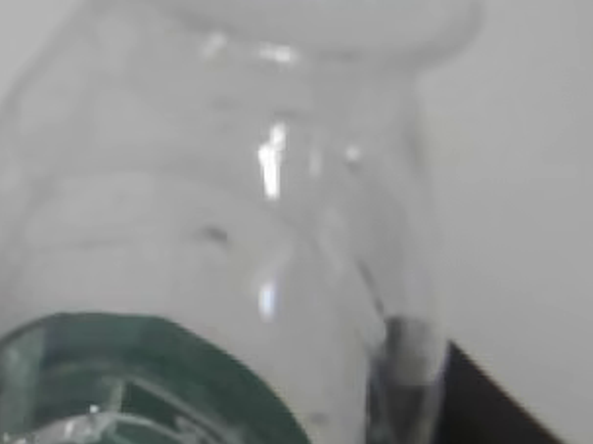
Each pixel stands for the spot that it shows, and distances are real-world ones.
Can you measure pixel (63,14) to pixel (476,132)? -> Best guess: 0.157 meters.
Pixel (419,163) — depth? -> The depth is 0.333 meters.
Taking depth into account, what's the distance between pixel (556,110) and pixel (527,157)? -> About 0.028 meters, straight-line.
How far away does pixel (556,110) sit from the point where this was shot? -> 0.364 meters, roughly.
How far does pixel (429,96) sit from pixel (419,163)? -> The distance is about 0.036 meters.
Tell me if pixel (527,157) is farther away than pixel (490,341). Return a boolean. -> True
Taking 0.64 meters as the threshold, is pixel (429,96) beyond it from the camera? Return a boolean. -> False
